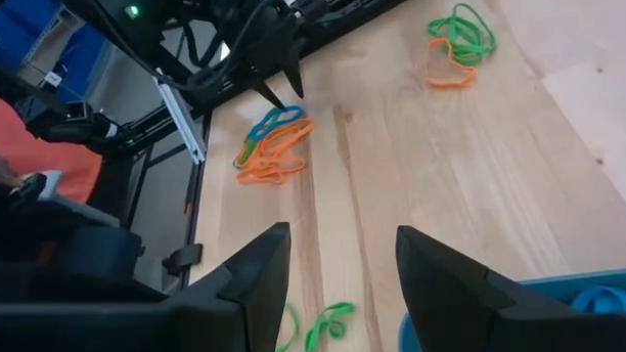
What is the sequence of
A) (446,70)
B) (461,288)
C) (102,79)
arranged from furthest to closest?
(102,79) > (446,70) > (461,288)

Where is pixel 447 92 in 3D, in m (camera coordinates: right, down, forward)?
(0.136, -0.085, 0.335)

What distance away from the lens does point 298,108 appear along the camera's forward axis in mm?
443

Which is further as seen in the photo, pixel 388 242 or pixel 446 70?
pixel 446 70

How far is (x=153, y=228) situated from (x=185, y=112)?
1722mm

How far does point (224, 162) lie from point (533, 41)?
15.43 inches

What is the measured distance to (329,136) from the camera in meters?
0.393

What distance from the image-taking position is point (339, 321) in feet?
0.924

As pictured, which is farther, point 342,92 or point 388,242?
point 342,92

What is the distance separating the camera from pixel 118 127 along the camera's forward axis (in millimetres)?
647

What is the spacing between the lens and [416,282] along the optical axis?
0.089 m

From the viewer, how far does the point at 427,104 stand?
1.121ft

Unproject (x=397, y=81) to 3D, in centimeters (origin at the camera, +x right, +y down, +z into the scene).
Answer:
(9.6, -10.8, 37.9)

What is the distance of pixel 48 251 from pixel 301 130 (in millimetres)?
1403

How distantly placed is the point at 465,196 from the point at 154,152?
2557 millimetres

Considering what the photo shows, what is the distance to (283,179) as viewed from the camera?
0.398m

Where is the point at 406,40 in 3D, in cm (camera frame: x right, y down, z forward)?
(11.4, -16.5, 40.3)

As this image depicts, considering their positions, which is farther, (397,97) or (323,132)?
(323,132)

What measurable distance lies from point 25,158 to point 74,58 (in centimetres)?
188.4

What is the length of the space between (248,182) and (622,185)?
0.361m

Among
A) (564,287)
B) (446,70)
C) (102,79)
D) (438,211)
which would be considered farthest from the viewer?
(102,79)

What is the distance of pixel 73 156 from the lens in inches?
79.30

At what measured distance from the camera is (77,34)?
3384mm
